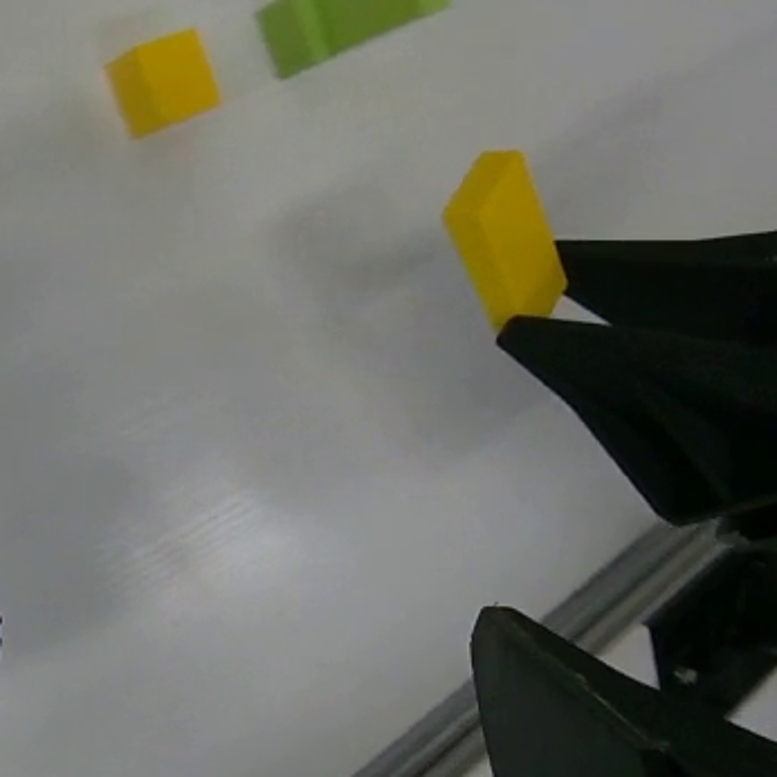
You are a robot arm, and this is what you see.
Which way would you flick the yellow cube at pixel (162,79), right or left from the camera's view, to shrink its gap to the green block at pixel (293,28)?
Right
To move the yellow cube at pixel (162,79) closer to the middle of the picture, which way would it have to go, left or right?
Right
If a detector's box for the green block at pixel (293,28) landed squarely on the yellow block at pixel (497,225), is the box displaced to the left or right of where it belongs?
Right
